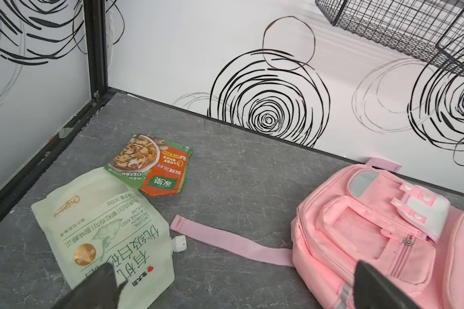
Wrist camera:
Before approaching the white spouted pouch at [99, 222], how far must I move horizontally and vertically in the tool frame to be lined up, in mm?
Left by 194 millimeters and down by 186 millimeters
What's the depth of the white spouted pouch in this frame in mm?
About 363 millimeters
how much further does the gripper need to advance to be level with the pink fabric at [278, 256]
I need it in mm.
About 224 millimeters
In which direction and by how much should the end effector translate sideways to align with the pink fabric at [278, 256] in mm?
Right by 72 millimeters
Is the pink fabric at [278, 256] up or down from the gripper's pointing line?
Down
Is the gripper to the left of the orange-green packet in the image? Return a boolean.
False
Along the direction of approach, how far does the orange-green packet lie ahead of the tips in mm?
About 320 millimeters
